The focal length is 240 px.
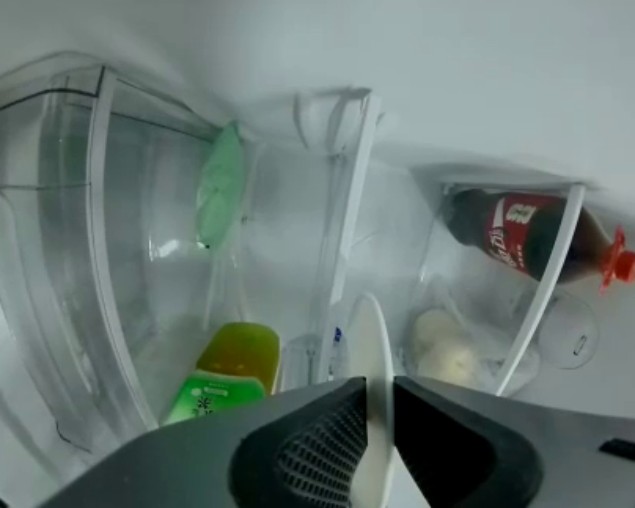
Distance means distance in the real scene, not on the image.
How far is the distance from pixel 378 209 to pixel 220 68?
0.331m

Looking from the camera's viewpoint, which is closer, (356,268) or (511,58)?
(511,58)

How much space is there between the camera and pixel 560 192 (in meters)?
0.150

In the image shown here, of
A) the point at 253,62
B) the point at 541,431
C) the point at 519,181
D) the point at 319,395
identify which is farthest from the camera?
the point at 519,181

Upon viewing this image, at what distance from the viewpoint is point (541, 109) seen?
0.231 ft

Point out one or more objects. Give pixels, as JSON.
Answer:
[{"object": "plate", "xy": [371, 412]}]

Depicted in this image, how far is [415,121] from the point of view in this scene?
156mm

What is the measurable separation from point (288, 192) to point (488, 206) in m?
0.314

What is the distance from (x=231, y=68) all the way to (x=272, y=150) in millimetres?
265

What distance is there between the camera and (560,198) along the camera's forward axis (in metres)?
0.154

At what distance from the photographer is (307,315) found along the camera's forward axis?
0.472m

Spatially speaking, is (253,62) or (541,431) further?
(253,62)

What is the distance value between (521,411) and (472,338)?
0.360 metres

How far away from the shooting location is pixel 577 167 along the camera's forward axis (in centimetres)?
10.2

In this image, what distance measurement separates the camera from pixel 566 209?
136 mm

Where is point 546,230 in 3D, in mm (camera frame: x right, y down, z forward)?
(223, -27, 164)

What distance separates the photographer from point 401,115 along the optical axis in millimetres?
151

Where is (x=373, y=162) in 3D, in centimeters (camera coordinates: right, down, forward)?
(9.1, -15.8, 38.4)
